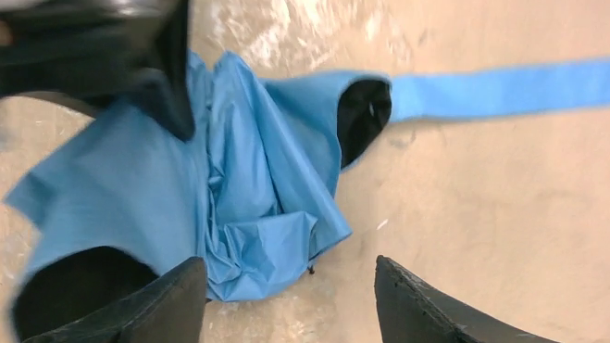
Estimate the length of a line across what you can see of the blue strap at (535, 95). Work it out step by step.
Actual size ≈ 3.0 cm
Edges: (533, 66), (537, 112)
Size in pixels = sqrt((537 - 533)^2 + (112 - 66)^2) = 46 px
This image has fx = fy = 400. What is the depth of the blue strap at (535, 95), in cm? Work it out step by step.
Depth = focal length * actual size / size in pixels = 400 * 3.0 / 46 = 26.1 cm
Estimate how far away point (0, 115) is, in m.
0.26
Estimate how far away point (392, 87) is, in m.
0.26
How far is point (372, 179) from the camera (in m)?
0.27
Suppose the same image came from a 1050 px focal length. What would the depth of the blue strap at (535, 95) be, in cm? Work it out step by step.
Depth = focal length * actual size / size in pixels = 1050 * 3.0 / 46 = 68.5 cm
